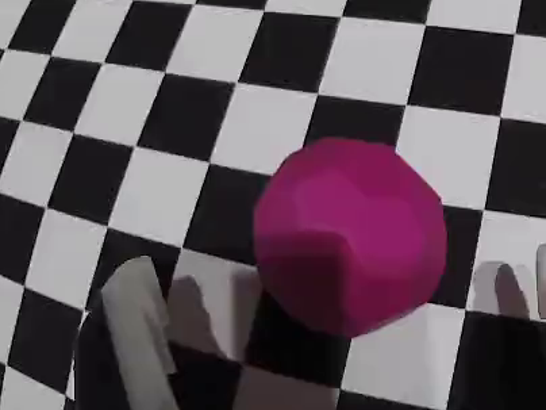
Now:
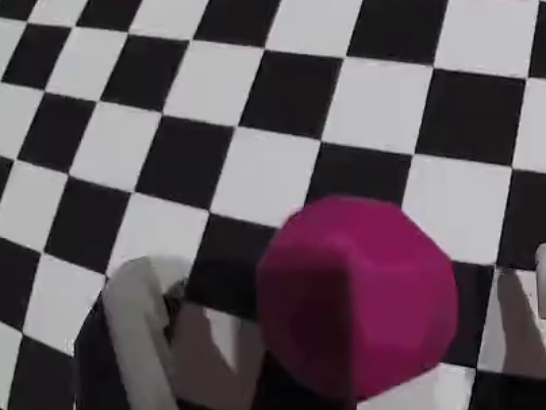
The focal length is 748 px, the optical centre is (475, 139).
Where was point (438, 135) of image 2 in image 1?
[430, 88]
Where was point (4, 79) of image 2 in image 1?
[11, 46]
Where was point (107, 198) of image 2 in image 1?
[110, 153]
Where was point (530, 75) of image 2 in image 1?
[518, 31]
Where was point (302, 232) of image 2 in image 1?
[297, 170]
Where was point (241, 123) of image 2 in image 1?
[241, 80]
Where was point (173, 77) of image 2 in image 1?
[176, 39]
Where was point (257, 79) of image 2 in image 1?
[257, 38]
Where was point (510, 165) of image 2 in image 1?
[498, 115]
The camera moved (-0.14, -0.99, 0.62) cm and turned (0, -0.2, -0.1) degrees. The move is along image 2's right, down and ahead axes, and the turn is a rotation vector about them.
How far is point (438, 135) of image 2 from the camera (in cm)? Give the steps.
In image 1: (430, 88)
Lens distortion: small
Without the rotation = (430, 88) rotated by (0, 0.2, 0.1) degrees = (433, 88)
Disparity in y = 88 - 135 = -47 px
Pixels from centre = 88 - 139 = -51 px
Depth = (focal length * move down - pixels from centre * move ahead) / disparity = (748 * (-0.99) - (-51) * 0.62) / (-47) = (-740.52 - (-31.62)) / (-47) = -708.9 / (-47) = 15.1 cm
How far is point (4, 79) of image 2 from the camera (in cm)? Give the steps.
In image 1: (11, 46)
Lens distortion: too large to triangulate
Depth by eye ~ 16.4 cm
